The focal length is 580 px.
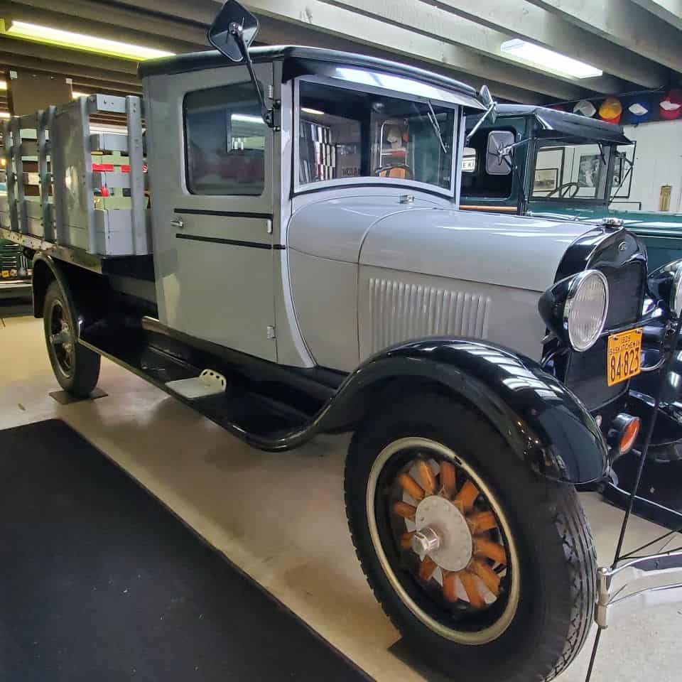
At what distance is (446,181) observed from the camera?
2.95 m

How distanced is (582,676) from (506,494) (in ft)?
2.42

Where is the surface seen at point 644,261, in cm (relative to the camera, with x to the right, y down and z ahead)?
(102, -27, 196)

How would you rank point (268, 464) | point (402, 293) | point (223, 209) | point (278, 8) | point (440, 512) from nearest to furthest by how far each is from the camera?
point (440, 512) → point (402, 293) → point (223, 209) → point (268, 464) → point (278, 8)

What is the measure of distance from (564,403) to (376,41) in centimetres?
575

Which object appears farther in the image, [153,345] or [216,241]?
[153,345]

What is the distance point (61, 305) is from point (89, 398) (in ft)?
2.20

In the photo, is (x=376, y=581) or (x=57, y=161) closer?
(x=376, y=581)

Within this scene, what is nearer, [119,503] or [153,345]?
[119,503]

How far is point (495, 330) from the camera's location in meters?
1.86

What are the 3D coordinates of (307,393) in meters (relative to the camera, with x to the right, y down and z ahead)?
(-0.14, 0.22, 2.44)

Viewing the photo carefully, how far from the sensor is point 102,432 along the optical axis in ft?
11.3

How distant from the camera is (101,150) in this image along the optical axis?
2.83 m

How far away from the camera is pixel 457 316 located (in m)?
1.95

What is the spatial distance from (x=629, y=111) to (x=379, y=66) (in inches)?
320

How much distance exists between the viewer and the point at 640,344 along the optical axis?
1.97 meters

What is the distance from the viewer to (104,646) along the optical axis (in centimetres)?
182

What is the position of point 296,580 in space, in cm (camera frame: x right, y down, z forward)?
(-16, 89, 216)

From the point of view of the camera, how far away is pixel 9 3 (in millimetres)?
5398

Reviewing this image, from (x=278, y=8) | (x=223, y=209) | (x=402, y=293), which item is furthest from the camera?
(x=278, y=8)

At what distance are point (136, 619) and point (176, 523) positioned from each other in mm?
574

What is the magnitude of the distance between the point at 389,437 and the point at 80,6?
5576mm

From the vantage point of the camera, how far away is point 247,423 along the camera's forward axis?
7.66ft
